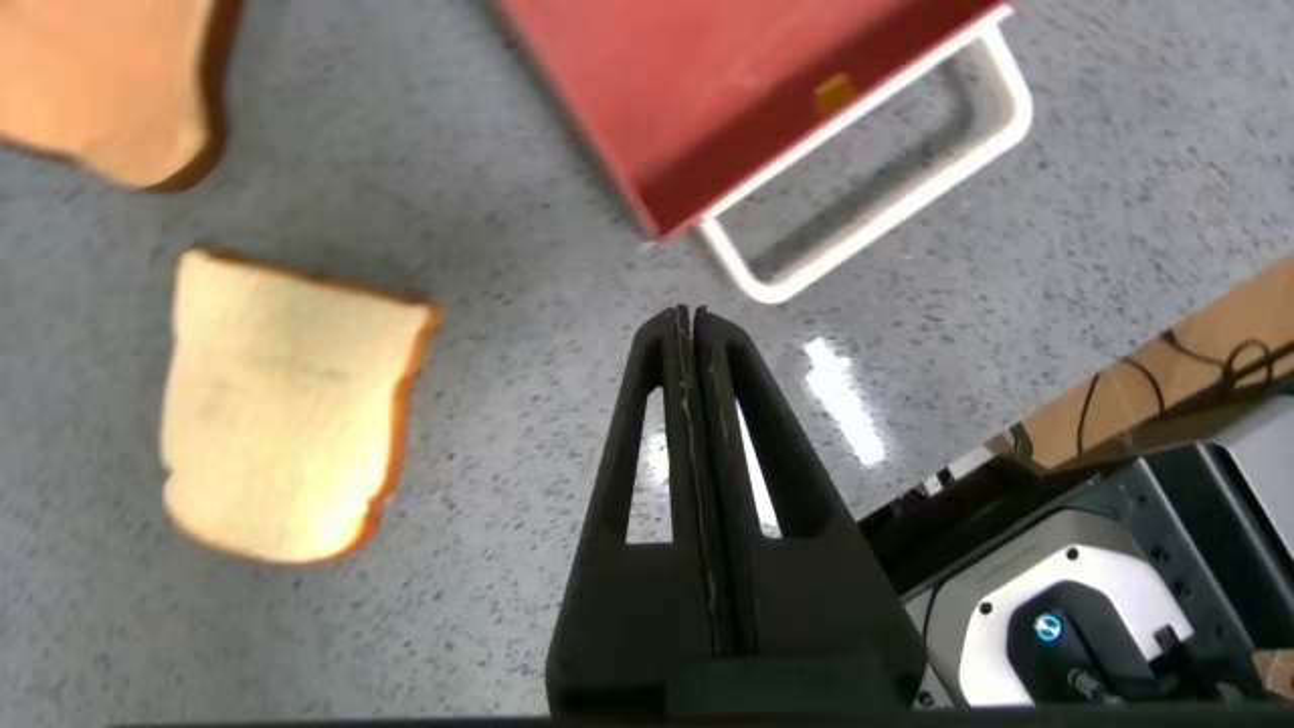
<question>Moving the handle away from the photo's centre by pulling: which side is the puller on, right or left?
Options: left | right</question>
<answer>right</answer>
<question>If the handle were pushed directly away from the centre of the photo, which way would it move in the image, left or right?
Options: left | right</question>
<answer>right</answer>
